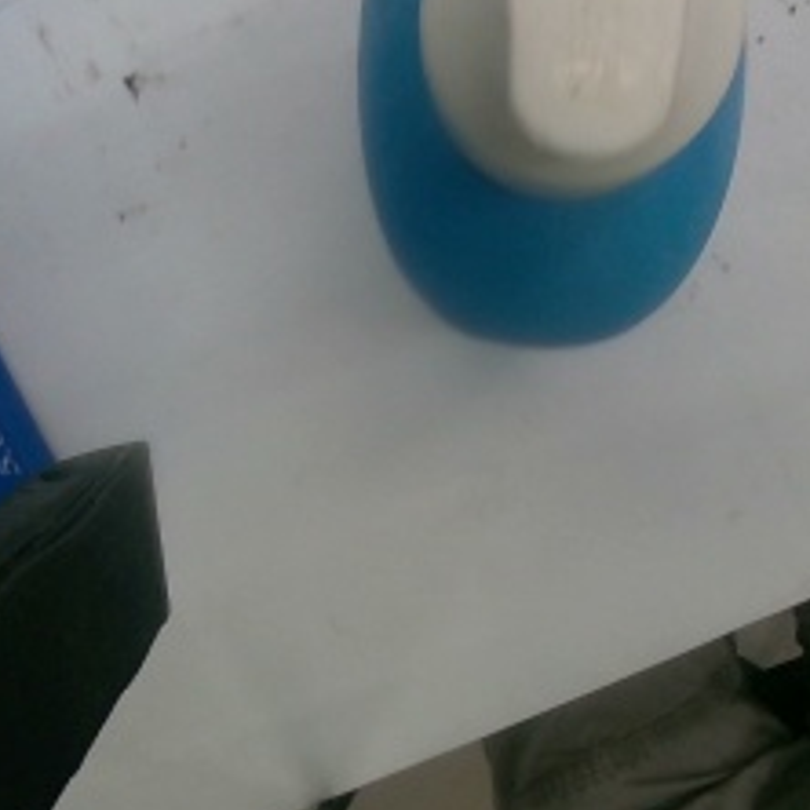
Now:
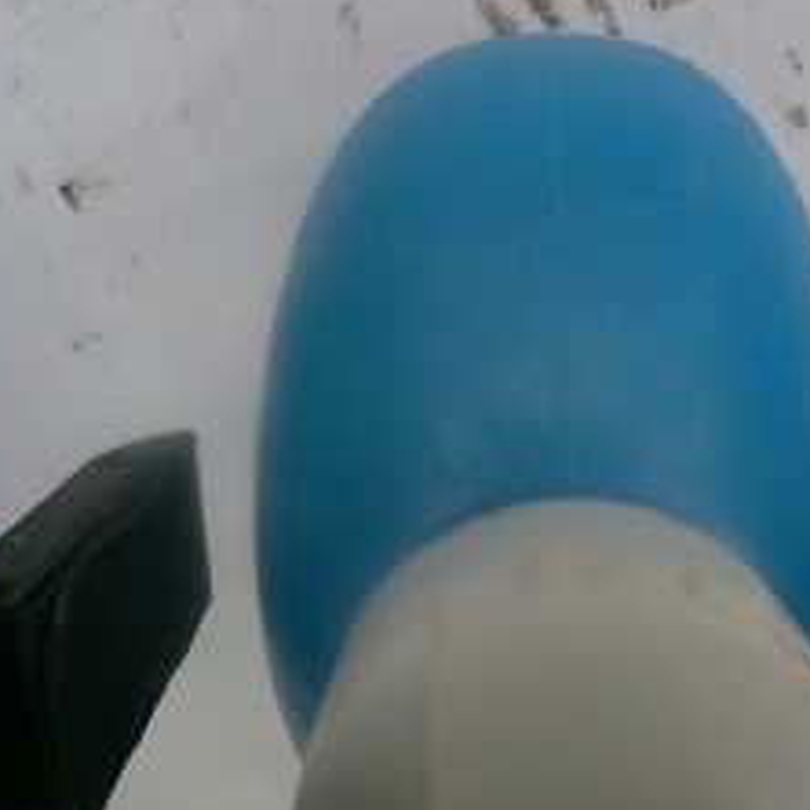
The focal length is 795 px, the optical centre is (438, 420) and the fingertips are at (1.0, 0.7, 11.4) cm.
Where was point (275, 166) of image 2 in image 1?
[309, 68]
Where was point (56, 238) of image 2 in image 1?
[116, 123]
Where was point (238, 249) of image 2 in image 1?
[272, 138]
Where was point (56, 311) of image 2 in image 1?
[108, 186]
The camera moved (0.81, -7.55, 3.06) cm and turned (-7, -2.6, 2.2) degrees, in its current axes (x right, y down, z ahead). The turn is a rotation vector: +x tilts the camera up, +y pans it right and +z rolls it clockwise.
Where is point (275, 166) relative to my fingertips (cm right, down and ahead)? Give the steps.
Match in image 1: (309, 68)
Lens distortion: small
With the camera's turn undone = (309, 68) rotated by (7, 2.6, -2.2) degrees = (323, -47)
Shift in y = -47 - 166 = -213 px
Pixels from centre = -47 - 420 = -467 px
Depth = (focal length * move down - pixels from centre * move ahead) / shift = (795 * (-7.55) - (-467) * 3.06) / (-213) = (-6002.25 - (-1429.02)) / (-213) = -4573.23 / (-213) = 21.5 cm
Right of the camera = (x - centre x) * depth / focal length = (275 - 438) * 21.5 / 795 = -4.4 cm
Down from the camera = (y - centre y) * depth / focal length = (166 - 420) * 21.5 / 795 = -6.9 cm
From the fingertips = (right, down, depth) - fingertips = (-4.4, -6.9, 21.5) - (1.0, 0.7, 11.4) = (-5.4, -7.6, 10.1) cm
Between the fingers? no
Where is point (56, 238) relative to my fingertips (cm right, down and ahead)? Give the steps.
Match in image 1: (116, 123)
Lens distortion: small
With the camera's turn undone = (116, 123) rotated by (7, 2.6, -2.2) degrees = (128, 26)
Shift in y = 26 - 238 = -212 px
Pixels from centre = 26 - 420 = -394 px
Depth = (focal length * move down - pixels from centre * move ahead) / shift = (795 * (-7.55) - (-394) * 3.06) / (-212) = (-6002.25 - (-1205.64)) / (-212) = -4796.61 / (-212) = 22.6 cm
Right of the camera = (x - centre x) * depth / focal length = (56 - 438) * 22.6 / 795 = -10.9 cm
Down from the camera = (y - centre y) * depth / focal length = (238 - 420) * 22.6 / 795 = -5.2 cm
From the fingertips = (right, down, depth) - fingertips = (-10.9, -5.2, 22.6) - (1.0, 0.7, 11.4) = (-11.9, -5.9, 11.2) cm
Between the fingers? no
